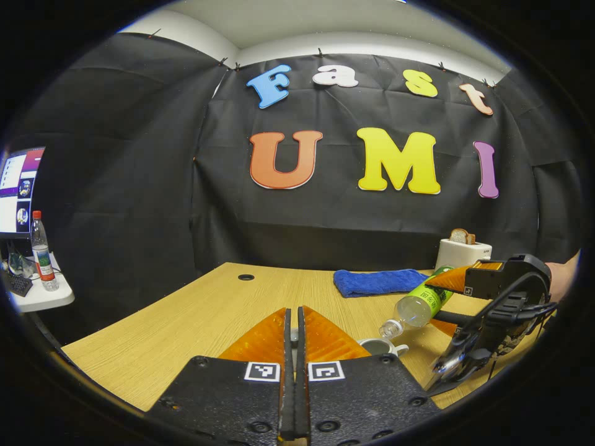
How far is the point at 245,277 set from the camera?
57.9cm

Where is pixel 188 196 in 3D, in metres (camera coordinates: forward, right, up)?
(0.776, -0.489, 0.139)

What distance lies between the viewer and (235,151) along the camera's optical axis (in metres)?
0.797

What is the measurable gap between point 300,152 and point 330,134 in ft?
0.499

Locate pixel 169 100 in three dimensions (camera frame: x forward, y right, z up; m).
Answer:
(0.587, -0.588, 0.651)

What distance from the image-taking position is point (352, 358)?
73 millimetres

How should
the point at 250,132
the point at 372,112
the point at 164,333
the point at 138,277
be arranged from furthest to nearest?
the point at 250,132, the point at 372,112, the point at 138,277, the point at 164,333

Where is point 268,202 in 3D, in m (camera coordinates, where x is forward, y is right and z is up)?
(0.752, -0.114, 0.092)

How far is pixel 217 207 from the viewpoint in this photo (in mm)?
807

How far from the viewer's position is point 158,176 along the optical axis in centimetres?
63.0

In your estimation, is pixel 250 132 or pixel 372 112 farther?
pixel 250 132

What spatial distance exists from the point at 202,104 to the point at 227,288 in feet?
3.332

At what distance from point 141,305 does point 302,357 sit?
2.771 ft

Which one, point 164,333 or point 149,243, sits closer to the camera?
point 164,333

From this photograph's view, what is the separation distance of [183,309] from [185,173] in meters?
0.680

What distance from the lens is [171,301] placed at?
34.6 centimetres

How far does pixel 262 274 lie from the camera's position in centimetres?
62.0

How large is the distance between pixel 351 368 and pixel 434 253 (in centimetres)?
76.5

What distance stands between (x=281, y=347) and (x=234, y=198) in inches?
29.87

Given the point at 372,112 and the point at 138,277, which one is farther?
the point at 372,112

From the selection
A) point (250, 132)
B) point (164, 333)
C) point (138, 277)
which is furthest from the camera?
point (250, 132)

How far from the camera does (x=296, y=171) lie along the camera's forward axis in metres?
0.746

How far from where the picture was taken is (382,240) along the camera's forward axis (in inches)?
25.85
